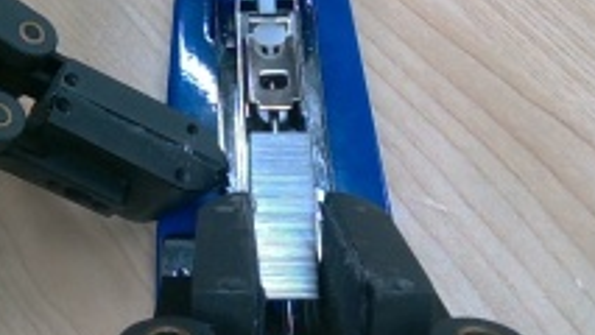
(1) Quick check: how far is the spot at pixel (386, 227) from the spot at pixel (560, 230) (mm)? Roughly is fine. Answer in JSON.
Solution: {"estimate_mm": 93}
(2) Can you see whether the spot at pixel (414, 314) or the spot at pixel (395, 207) is farther from the camera? Answer in JSON.
Solution: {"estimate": "spot at pixel (395, 207)"}
(3) Tell me the distance between the camera and the spot at pixel (579, 263). Report lengths in mm. Roughly is fine. Answer in JSON.
Solution: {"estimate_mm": 158}
